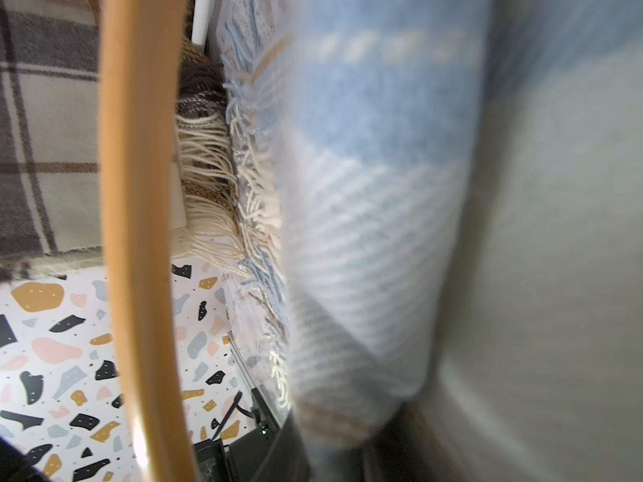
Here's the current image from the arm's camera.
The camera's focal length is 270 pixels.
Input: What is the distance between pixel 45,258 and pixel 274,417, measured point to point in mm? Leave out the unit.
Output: 325
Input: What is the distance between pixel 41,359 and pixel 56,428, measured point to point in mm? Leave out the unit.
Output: 133
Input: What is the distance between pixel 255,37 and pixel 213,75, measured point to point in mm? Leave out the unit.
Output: 118
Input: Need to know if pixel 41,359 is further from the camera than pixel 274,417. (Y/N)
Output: Y
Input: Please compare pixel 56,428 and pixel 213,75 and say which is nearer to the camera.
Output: pixel 213,75
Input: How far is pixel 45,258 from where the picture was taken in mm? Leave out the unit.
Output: 268
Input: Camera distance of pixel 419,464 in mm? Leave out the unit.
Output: 67
